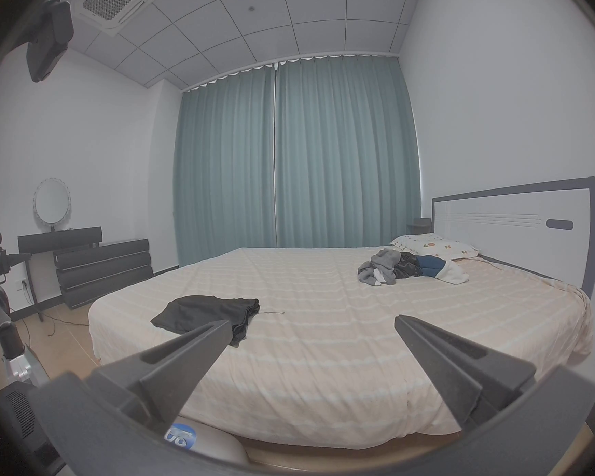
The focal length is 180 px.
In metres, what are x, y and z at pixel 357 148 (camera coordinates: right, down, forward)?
(0.660, -1.003, 1.769)

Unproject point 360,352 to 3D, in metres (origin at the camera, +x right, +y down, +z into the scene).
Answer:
(0.135, 0.254, 0.336)

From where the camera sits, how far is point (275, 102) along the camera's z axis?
1.877 m

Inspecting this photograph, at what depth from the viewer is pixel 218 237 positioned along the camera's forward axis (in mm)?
2279

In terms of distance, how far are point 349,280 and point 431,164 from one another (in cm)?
157.0

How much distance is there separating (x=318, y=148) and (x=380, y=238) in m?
1.237

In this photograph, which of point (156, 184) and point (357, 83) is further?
point (156, 184)

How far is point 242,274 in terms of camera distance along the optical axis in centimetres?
94.2

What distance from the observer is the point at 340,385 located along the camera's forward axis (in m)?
0.267

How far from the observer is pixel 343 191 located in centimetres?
187.3

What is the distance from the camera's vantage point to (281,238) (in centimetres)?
209.1

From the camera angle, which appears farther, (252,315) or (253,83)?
(253,83)

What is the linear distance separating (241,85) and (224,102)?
340 millimetres

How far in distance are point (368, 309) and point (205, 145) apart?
8.839ft

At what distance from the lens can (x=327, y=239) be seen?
6.491 ft

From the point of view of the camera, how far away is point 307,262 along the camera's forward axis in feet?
3.840

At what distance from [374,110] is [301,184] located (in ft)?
4.129

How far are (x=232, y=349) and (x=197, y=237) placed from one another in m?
2.374

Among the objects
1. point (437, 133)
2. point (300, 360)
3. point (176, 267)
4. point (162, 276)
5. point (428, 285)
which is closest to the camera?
point (300, 360)

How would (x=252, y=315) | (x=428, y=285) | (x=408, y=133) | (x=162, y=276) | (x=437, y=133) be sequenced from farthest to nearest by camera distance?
(x=408, y=133) > (x=437, y=133) > (x=162, y=276) > (x=428, y=285) > (x=252, y=315)

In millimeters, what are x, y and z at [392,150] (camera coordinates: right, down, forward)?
(1058, -982, 1697)

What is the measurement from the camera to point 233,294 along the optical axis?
0.682m

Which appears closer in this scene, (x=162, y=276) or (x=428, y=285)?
(x=428, y=285)
